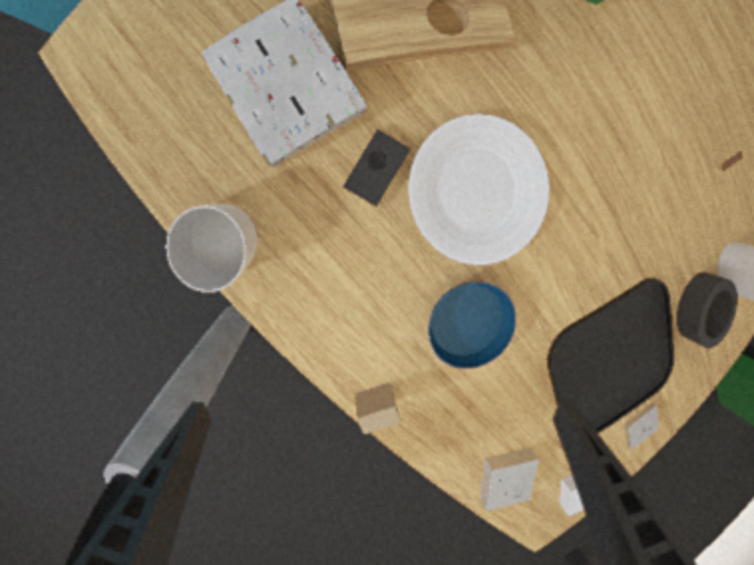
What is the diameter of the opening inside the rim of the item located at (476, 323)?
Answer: 0.09 metres.
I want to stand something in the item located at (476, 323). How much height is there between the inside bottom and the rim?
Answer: 0.02 metres.
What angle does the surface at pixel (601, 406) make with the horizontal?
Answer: 0°.
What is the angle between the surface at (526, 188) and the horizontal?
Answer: 28°.
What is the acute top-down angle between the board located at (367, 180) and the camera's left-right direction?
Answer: 60°.
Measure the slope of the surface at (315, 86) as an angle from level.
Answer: 0°.
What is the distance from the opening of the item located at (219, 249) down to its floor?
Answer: 0.05 metres.
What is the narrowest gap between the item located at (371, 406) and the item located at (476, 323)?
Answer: 0.06 metres.
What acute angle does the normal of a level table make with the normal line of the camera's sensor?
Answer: 16°.
